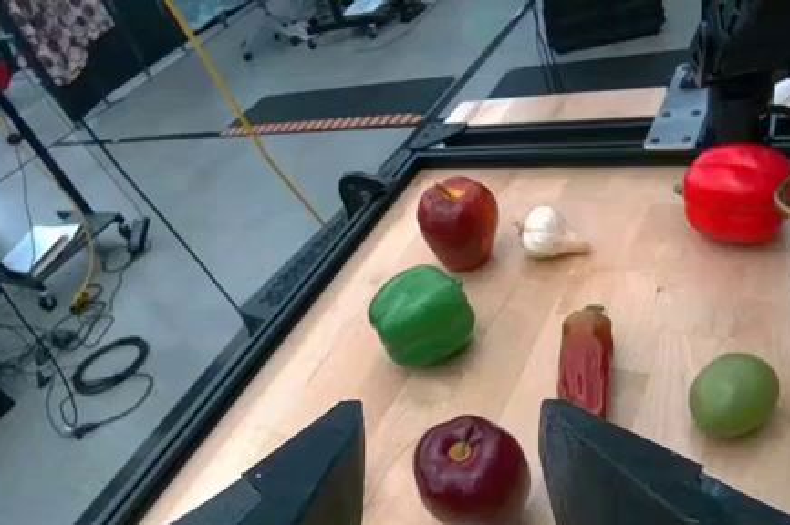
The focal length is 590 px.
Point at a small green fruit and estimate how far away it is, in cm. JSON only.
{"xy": [734, 391], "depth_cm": 36.9}
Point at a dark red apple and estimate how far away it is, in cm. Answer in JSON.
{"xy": [471, 467], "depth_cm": 34.7}
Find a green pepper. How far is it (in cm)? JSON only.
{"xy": [418, 310], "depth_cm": 48.2}
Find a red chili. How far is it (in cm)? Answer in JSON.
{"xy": [584, 354], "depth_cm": 43.6}
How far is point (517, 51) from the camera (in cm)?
323.3
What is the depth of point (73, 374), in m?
2.277
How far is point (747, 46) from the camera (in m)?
0.485
